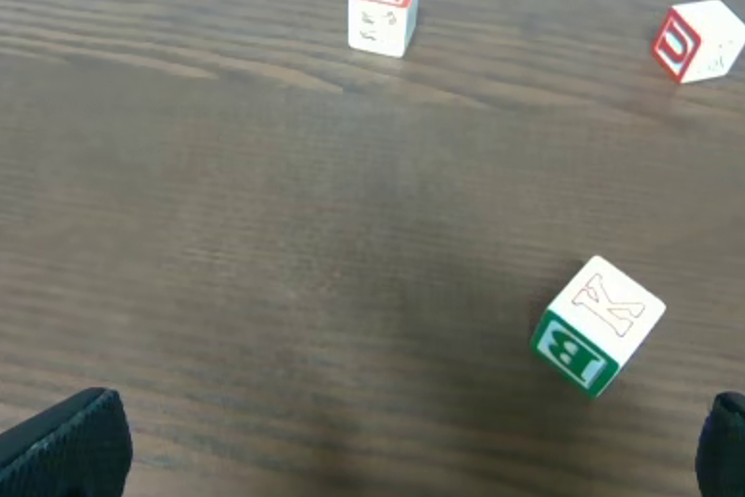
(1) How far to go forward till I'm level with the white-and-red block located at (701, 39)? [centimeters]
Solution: 24.4 cm
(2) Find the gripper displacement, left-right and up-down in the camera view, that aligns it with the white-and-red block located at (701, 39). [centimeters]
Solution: 14.6 cm right; 0.9 cm up
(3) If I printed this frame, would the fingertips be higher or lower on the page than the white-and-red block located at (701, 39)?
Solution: lower
